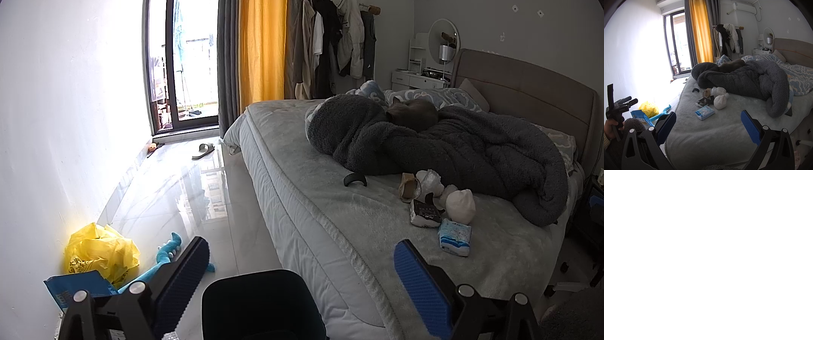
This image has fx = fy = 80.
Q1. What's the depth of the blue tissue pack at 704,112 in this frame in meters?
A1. 0.328

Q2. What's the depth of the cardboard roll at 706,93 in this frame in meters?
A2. 0.479

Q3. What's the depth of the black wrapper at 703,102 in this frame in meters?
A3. 0.402

